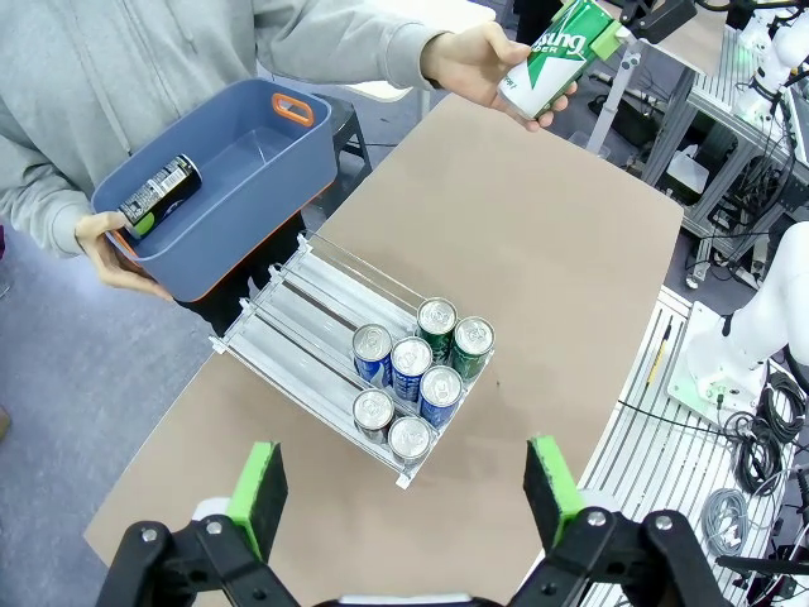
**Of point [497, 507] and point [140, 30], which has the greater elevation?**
point [140, 30]

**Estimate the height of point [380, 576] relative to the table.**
approximately 0.0 cm

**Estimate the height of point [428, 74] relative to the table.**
approximately 35.2 cm

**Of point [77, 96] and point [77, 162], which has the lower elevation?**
point [77, 162]

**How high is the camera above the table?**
approximately 67.1 cm

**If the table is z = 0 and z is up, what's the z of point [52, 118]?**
approximately 39.9 cm

